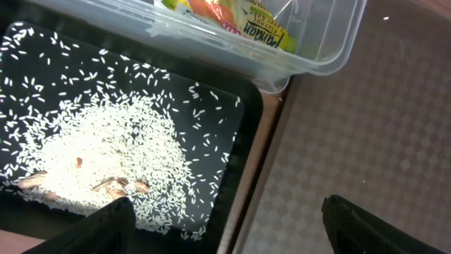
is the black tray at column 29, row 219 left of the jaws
Yes
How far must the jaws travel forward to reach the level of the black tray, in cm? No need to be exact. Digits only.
8
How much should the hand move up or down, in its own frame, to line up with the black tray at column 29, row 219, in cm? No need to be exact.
down: 10
